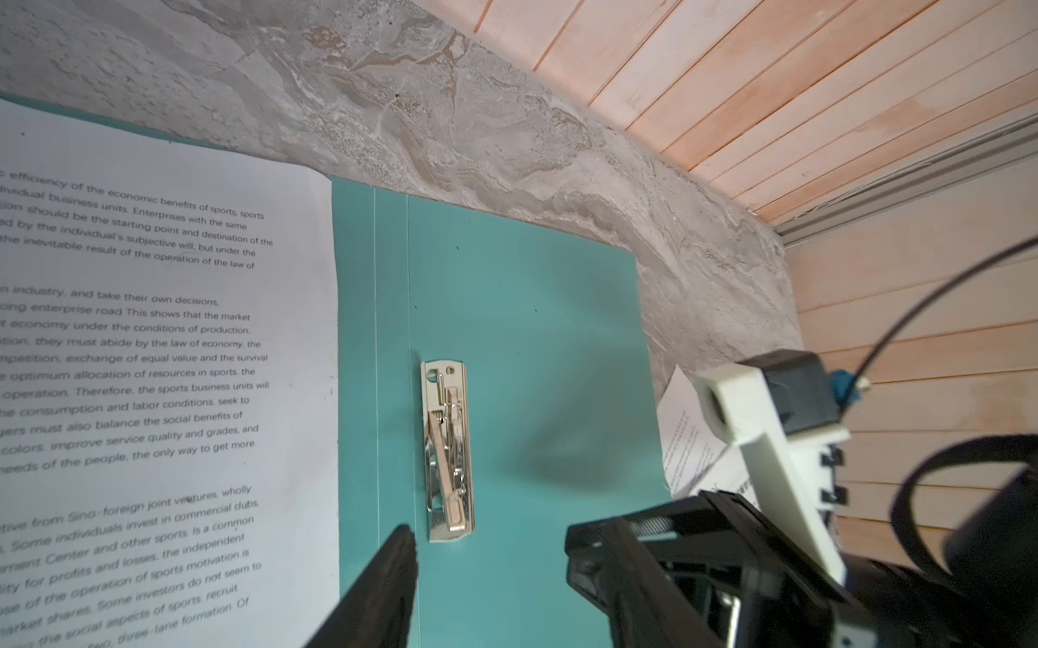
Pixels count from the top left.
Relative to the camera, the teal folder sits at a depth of 276 mm.
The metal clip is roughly 28 mm across.
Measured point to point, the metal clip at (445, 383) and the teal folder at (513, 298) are 83 mm apart.
